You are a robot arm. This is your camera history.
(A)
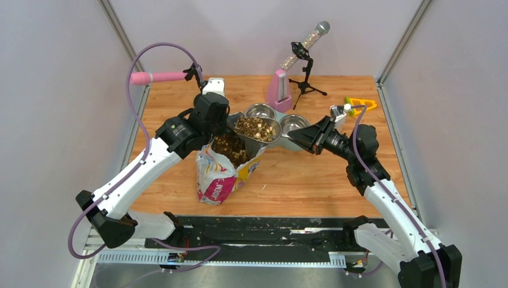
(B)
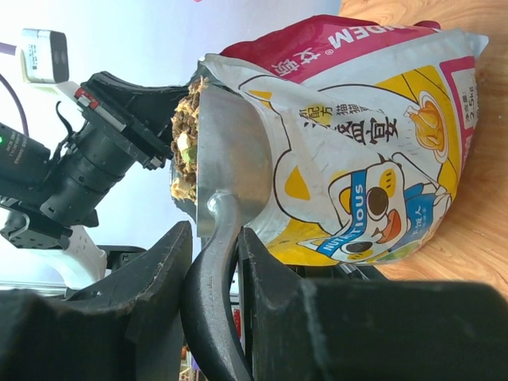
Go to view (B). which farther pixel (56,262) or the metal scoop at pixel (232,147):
pixel (56,262)
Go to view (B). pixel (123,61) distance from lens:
0.727 meters
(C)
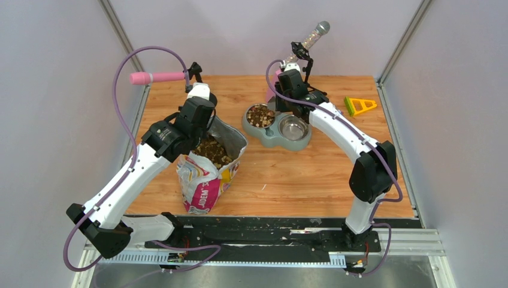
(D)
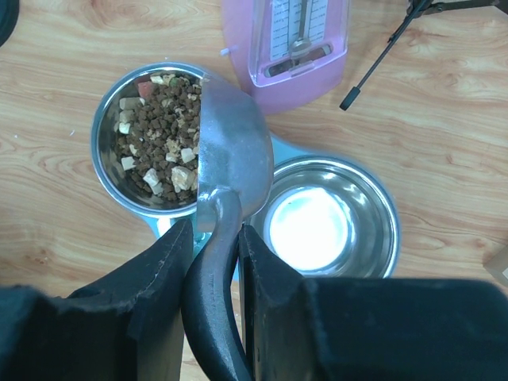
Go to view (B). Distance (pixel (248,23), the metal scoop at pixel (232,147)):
0.695 meters
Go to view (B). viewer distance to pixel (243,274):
0.106 meters
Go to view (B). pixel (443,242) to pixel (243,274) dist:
0.381 meters
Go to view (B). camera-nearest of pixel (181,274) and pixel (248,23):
pixel (181,274)
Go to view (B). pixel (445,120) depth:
0.313 meters
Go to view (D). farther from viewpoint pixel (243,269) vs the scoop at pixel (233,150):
the scoop at pixel (233,150)
